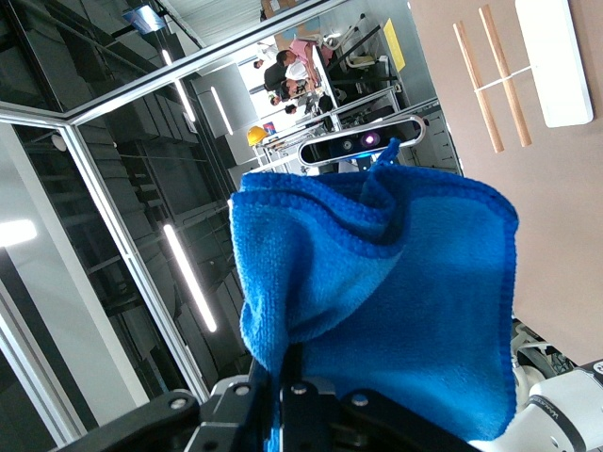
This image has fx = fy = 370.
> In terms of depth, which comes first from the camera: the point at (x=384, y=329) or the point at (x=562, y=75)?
the point at (x=384, y=329)
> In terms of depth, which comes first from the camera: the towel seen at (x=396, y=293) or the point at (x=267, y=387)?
the point at (x=267, y=387)
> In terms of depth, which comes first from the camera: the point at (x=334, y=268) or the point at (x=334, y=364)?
the point at (x=334, y=268)
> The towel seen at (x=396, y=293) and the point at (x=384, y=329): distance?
approx. 0.6 inches
